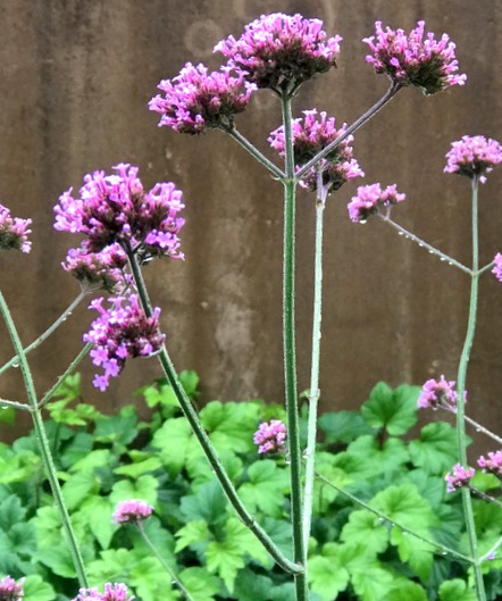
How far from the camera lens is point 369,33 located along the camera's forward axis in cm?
407

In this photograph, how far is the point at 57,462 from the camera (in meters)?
3.95

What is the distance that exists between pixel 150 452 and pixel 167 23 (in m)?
1.63

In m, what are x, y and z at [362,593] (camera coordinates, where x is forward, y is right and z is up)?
(3.11, 0.33, -0.87)

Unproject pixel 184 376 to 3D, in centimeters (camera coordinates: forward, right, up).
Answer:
(415, -26, -30)

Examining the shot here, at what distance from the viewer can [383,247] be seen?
417 cm

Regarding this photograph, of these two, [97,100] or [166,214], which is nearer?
[166,214]

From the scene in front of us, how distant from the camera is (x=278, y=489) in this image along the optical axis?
11.4 ft

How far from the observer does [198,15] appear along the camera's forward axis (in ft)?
13.8

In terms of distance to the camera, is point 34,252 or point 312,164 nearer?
point 312,164

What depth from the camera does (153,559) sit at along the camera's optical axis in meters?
3.20

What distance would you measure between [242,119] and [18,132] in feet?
2.89

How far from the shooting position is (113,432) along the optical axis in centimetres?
394

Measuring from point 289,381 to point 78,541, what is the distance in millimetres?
2586

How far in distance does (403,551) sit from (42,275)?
6.19ft

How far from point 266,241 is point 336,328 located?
1.44 feet

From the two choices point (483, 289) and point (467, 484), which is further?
point (483, 289)

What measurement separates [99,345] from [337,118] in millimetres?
3125

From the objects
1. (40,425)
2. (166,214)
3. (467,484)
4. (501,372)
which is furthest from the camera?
(501,372)

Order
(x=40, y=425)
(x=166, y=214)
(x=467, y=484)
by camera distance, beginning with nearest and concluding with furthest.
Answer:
1. (x=166, y=214)
2. (x=40, y=425)
3. (x=467, y=484)

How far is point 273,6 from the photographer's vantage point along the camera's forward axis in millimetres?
4221

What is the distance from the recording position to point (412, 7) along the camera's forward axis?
4.12 m

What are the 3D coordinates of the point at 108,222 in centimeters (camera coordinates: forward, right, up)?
(102, -13, 7)
